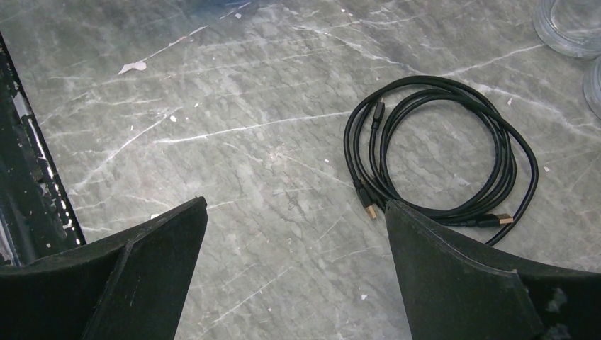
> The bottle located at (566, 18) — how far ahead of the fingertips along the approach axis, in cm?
26.2 centimeters
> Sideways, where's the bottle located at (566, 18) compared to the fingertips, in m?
right: 0.291 meters
